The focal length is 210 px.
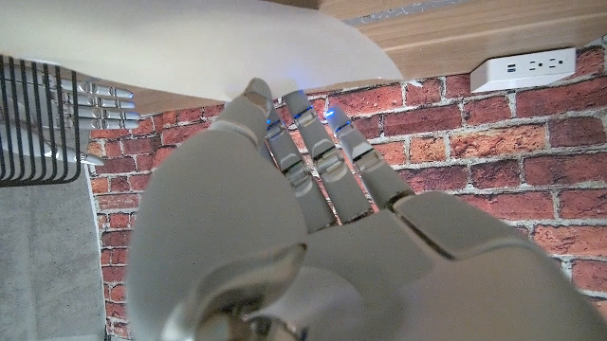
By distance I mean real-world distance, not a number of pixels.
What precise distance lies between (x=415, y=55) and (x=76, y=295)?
1281 mm

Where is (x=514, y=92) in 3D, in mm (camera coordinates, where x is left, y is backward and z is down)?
(-498, -485, -178)

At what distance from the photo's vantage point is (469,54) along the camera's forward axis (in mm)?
411

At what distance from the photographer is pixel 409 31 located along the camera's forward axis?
33.7cm

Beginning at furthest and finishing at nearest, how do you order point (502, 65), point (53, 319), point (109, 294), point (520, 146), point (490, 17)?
1. point (109, 294)
2. point (53, 319)
3. point (520, 146)
4. point (502, 65)
5. point (490, 17)

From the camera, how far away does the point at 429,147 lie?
52.9 centimetres

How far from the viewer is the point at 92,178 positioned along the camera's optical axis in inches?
33.22

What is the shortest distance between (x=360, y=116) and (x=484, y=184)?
0.329 m

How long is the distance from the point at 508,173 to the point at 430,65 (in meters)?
0.298

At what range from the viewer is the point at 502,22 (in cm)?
32.0

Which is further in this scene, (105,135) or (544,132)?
(105,135)

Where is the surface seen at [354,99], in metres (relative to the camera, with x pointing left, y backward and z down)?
(-0.148, -0.561, -0.187)

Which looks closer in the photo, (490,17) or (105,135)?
(490,17)

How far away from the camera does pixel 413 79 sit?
529mm

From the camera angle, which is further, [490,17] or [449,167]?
[449,167]

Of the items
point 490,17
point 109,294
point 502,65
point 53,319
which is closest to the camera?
point 490,17

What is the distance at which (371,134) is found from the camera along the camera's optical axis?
1.826ft

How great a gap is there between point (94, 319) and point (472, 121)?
142.1cm

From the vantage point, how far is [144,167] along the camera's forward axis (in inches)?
32.26

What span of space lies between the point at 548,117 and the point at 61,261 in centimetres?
147.9

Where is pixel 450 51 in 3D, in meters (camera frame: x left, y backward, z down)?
(-0.289, -0.399, -0.218)

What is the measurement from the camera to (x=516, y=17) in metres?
0.311

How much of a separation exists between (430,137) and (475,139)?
0.323 ft
